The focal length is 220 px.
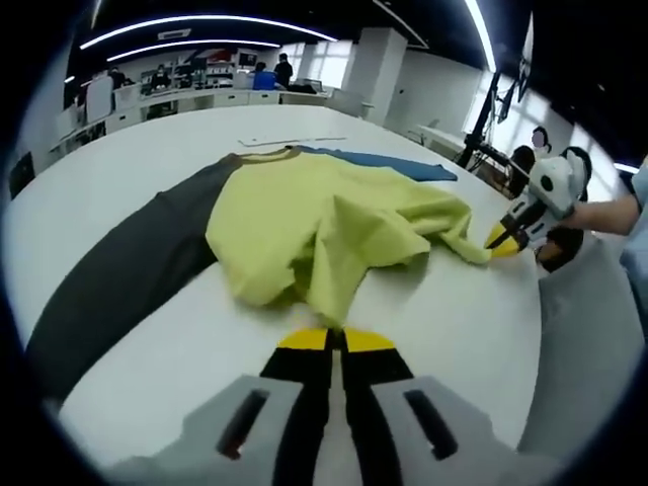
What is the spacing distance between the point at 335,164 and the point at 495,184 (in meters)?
1.626

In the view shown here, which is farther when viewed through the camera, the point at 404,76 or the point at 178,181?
the point at 404,76

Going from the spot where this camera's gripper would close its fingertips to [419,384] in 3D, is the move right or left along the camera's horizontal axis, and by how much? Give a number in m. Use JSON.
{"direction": "right", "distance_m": 0.032}

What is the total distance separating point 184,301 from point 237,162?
0.757 feet

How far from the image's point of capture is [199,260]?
0.494ft

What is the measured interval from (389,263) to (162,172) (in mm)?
343

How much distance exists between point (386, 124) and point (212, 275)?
5.575 metres

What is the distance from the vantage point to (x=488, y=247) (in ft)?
0.781

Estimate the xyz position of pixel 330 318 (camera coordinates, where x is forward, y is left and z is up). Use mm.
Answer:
(121, 2, -48)

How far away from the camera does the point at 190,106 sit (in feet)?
9.876

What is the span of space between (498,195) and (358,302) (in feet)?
2.435

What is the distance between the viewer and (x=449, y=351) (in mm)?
135

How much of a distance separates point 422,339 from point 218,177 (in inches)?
11.51

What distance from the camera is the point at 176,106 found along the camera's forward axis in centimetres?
284.3

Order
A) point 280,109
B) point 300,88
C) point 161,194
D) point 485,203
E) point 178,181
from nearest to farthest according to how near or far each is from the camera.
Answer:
point 161,194
point 178,181
point 485,203
point 280,109
point 300,88

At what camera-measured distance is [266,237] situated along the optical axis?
17.6cm

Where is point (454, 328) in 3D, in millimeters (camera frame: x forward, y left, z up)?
(153, -106, -79)

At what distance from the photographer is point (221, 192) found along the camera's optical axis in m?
0.222

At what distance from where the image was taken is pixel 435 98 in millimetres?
3650

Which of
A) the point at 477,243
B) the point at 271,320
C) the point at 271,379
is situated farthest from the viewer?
the point at 477,243

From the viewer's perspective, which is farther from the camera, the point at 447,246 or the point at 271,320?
the point at 447,246

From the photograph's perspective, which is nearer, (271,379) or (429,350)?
(271,379)

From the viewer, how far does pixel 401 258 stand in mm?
175

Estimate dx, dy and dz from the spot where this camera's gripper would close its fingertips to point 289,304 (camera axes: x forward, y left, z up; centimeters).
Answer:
(2.0, 2.9, 0.3)

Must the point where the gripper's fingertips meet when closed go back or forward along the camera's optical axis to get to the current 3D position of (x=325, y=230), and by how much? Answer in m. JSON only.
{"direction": "forward", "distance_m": 0.033}

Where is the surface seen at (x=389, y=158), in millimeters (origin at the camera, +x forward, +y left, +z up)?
(471, -132, 188)

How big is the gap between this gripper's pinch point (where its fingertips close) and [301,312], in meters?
0.025
